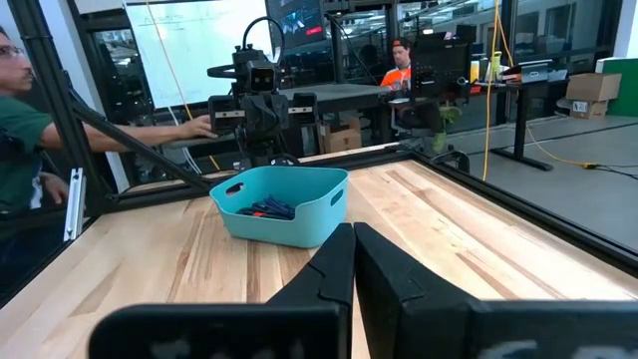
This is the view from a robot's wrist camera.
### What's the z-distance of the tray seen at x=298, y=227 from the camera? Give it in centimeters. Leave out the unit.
44.7

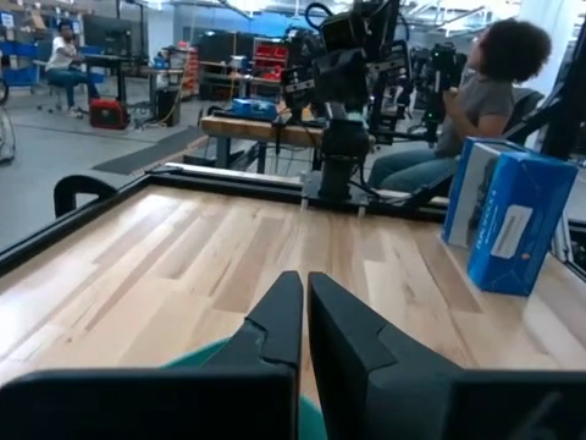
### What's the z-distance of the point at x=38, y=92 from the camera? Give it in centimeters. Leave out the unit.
540.3

